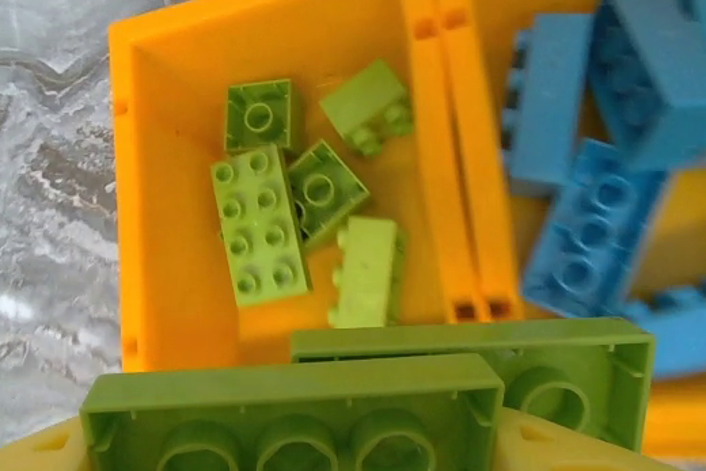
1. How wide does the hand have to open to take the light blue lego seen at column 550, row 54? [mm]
25 mm.
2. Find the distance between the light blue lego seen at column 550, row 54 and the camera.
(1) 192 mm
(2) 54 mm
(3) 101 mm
1
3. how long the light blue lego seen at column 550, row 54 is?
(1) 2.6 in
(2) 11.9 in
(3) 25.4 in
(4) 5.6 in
1
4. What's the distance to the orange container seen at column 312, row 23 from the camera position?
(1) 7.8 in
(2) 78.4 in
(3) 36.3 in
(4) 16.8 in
1
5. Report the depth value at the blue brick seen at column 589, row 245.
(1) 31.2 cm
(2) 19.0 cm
2
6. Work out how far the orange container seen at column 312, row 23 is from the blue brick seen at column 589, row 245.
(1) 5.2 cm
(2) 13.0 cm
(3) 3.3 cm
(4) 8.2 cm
2
